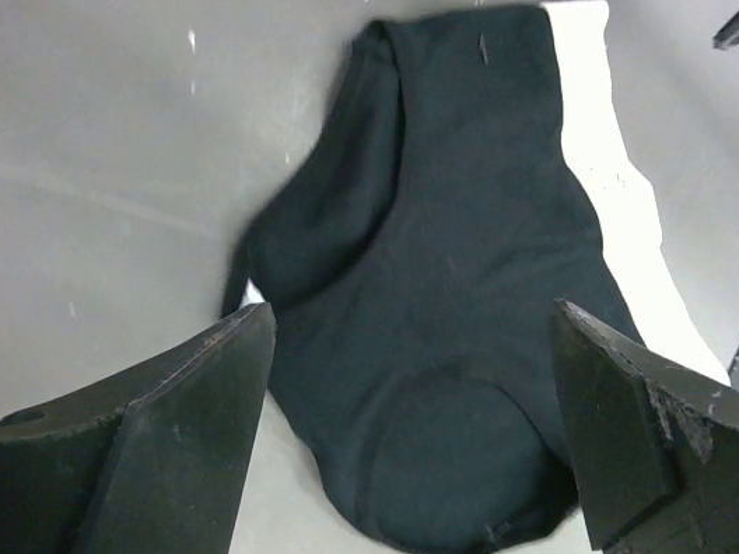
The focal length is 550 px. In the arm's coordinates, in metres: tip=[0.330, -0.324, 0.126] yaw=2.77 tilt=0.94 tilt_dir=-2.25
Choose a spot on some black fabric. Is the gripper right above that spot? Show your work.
Black fabric: at (414, 256)
Where the gripper would land: (323, 292)
Offset right in the picture: about 0.045 m
Offset up in the picture: about 0.016 m
Picture right, in the arm's axes = (cos(yaw), sin(yaw)) = (cos(2.77), sin(2.77)) = (-0.932, 0.363)
Picture up, in the arm's axes = (-sin(yaw), cos(yaw)) = (-0.363, -0.932)
Move = offset right * picture right + offset up * picture up = 0.045 * (-0.932, 0.363) + 0.016 * (-0.363, -0.932) = (-0.048, 0.001) m
Goal = tip + move = (0.330, -0.324) + (-0.048, 0.001) = (0.282, -0.323) m
Length of the move = sqrt((-0.048)^2 + 0.001^2) = 0.048 m
Lined up (within 0.02 m)? 0.048 >= 0.02, so no
